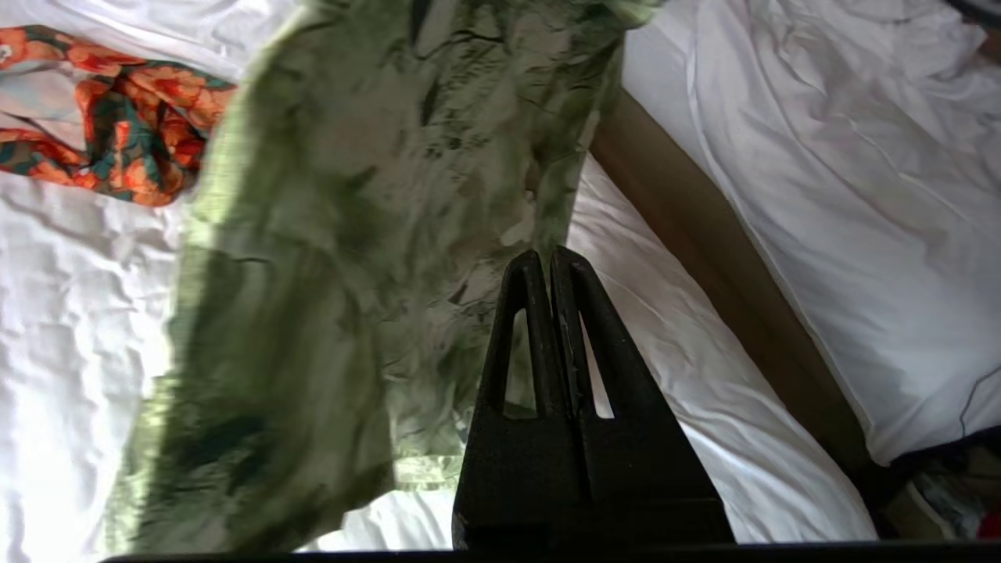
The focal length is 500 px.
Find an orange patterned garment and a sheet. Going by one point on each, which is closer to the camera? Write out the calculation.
Orange patterned garment: pixel (102, 98), depth: about 70.2 cm
Sheet: pixel (839, 92), depth: about 121.8 cm
Comparison: 70.2 < 121.8
Closer: orange patterned garment
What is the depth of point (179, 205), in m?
0.766
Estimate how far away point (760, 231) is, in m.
1.242
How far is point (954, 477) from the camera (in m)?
1.281
